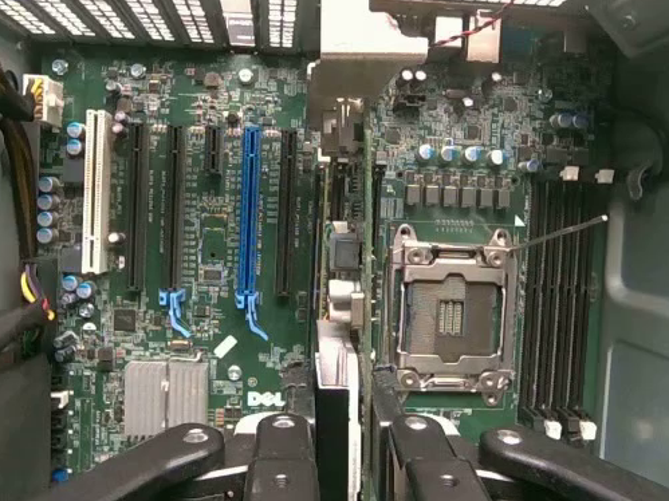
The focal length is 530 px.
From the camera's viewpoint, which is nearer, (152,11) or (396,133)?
(152,11)

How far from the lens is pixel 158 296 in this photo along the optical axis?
11.32 inches

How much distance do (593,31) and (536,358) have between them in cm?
18.4

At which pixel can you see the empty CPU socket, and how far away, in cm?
[455,310], 30.5 cm

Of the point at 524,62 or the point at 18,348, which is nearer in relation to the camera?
the point at 18,348

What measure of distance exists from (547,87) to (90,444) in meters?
0.327

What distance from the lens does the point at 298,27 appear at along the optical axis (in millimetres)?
246

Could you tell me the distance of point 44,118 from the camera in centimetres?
25.4

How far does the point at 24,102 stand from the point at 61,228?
0.077m

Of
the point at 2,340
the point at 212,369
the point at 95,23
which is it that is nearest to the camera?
the point at 2,340

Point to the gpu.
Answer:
(335, 344)

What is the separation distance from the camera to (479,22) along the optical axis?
269 millimetres

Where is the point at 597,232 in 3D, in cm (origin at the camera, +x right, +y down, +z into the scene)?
(15.4, -1.1, 31.5)

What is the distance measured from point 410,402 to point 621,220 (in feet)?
0.525

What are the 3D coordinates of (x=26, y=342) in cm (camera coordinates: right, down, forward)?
(-15.1, 4.5, 25.1)

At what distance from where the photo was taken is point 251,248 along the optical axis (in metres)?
0.289

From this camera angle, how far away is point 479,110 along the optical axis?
301 millimetres

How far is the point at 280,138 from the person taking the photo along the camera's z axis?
0.289m

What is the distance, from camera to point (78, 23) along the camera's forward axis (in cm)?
24.5
